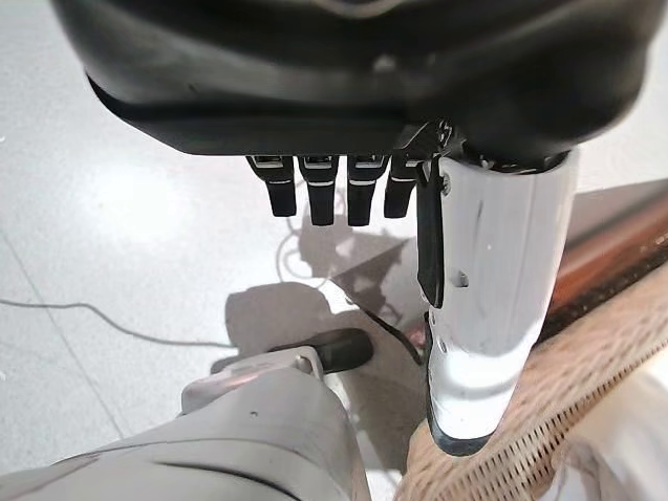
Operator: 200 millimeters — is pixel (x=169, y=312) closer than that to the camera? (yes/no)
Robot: no
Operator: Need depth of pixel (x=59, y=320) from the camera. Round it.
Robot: Approximately 52 centimeters.
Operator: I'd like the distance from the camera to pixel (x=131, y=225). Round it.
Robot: About 54 centimeters from the camera.
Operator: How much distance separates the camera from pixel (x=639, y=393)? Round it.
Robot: Looks like 20 centimeters.
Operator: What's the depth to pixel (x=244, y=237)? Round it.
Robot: Approximately 54 centimeters.
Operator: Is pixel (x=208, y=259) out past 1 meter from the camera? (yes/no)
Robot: no
